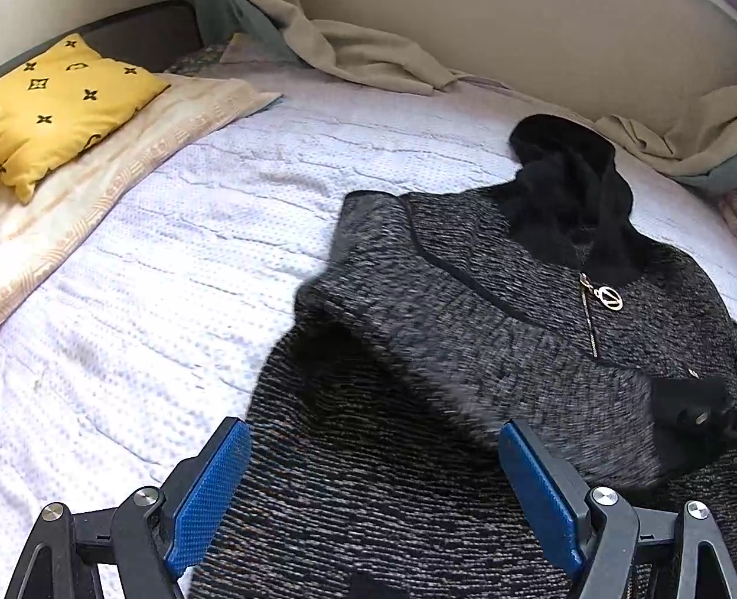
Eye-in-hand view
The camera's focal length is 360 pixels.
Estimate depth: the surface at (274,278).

approximately 29.6 centimetres

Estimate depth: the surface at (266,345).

approximately 25.1 centimetres

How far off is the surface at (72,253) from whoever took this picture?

approximately 30.5 centimetres

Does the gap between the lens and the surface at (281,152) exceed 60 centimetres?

no

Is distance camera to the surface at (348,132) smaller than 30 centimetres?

no

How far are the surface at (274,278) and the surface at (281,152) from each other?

approximately 23.0 centimetres

